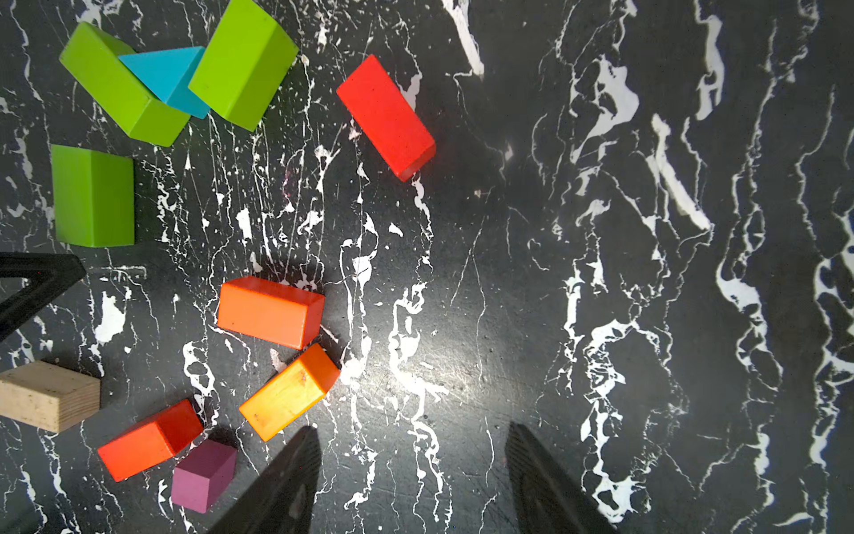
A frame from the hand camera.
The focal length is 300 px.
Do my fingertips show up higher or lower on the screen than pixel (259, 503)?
higher
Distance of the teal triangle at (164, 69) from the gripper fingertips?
24.0 centimeters
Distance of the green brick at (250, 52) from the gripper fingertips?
20.9 centimeters
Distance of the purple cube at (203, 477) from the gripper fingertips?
22.1 centimeters
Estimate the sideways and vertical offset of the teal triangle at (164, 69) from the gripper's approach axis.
left by 15.5 centimeters, up by 10.8 centimeters
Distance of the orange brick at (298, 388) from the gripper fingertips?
13.4 centimeters
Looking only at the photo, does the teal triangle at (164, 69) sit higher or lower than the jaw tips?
higher
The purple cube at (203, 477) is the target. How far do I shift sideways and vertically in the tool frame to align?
left by 15.9 centimeters, down by 13.8 centimeters
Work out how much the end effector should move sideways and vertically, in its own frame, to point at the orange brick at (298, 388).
left by 8.1 centimeters, down by 6.8 centimeters
